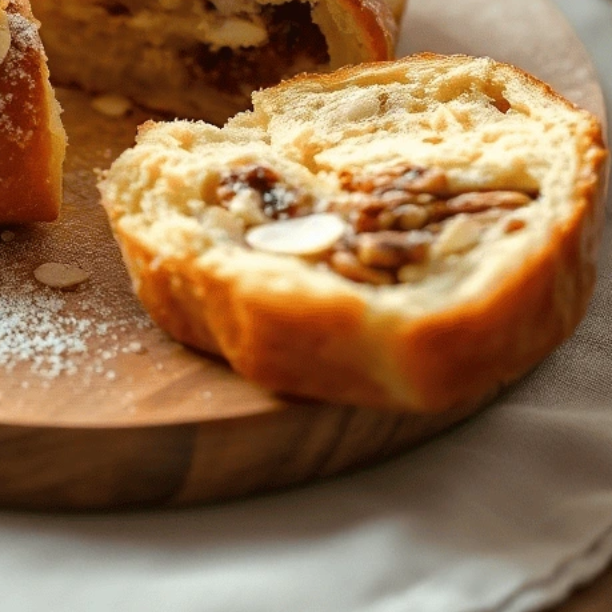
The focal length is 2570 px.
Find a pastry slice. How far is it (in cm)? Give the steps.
Pixel: (372, 231)
Endpoints: (123, 243), (602, 211)
Size in pixels = √((602 - 123)² + (243 - 211)²) = 480 px
Actual size ≈ 11.7 cm
Depth = focal length × actual size / size in pixels = 2570 × 11.7 / 480 = 62.6 cm
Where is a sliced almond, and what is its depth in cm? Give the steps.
Pixel: (298, 235)
Endpoints: (244, 242), (347, 230)
Size in pixels = √((347 - 244)² + (242 - 230)²) = 104 px
Actual size ≈ 2.5 cm
Depth = focal length × actual size / size in pixels = 2570 × 2.5 / 104 = 61.8 cm
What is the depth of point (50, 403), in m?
0.605
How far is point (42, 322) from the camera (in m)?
0.636
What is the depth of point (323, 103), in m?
0.679
